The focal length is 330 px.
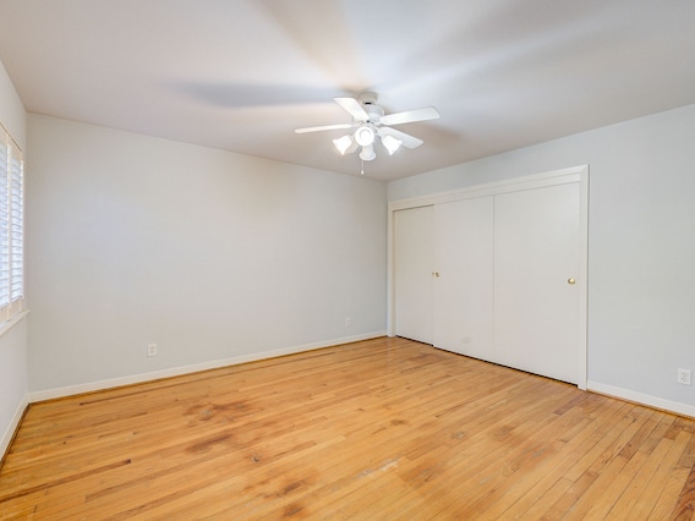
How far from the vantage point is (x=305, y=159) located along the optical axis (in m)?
4.04

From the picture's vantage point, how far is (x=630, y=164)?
290cm

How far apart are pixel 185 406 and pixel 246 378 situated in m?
0.71

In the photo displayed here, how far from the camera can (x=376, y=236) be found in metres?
5.13

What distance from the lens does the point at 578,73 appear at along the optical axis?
2.15m

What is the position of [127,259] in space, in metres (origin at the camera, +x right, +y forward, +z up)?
(-2.11, 3.17, 0.01)

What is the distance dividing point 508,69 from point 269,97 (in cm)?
163

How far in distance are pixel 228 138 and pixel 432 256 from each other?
297 cm

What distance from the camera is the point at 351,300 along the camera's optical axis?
191 inches

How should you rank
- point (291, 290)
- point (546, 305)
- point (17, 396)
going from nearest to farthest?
point (17, 396), point (546, 305), point (291, 290)

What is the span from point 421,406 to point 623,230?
2354 millimetres

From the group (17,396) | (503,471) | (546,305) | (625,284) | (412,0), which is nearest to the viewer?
(412,0)

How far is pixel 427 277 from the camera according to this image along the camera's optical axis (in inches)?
186

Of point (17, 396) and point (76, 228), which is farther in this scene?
point (76, 228)

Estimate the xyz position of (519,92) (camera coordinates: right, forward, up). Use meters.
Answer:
(1.23, 2.39, 1.21)

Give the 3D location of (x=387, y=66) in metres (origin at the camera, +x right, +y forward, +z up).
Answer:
(0.25, 2.06, 1.20)

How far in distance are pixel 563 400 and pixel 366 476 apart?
2.07 metres

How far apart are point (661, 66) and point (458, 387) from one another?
9.25 feet

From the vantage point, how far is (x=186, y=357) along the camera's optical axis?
3.50 meters

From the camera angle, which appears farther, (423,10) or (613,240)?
(613,240)

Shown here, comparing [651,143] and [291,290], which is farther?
[291,290]

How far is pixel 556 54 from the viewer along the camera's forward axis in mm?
1940

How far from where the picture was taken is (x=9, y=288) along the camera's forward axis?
2.17m
